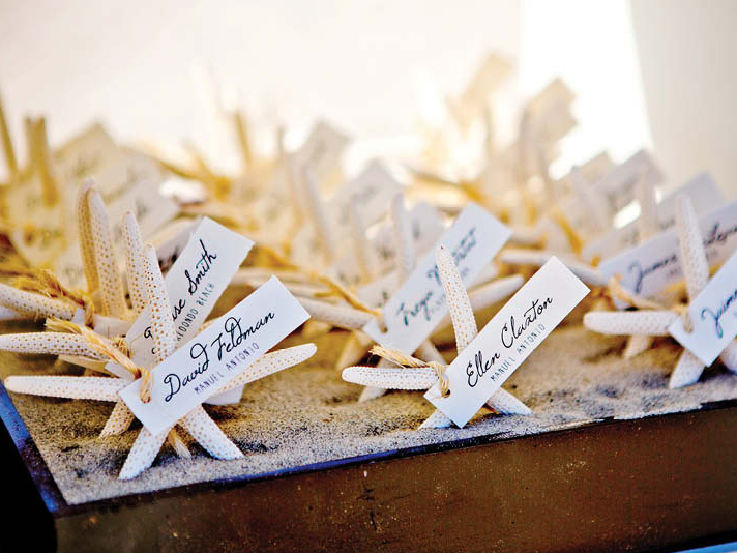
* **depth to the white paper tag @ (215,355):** 27.8cm
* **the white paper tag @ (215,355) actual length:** 6.0cm
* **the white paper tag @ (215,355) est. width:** 1.7cm
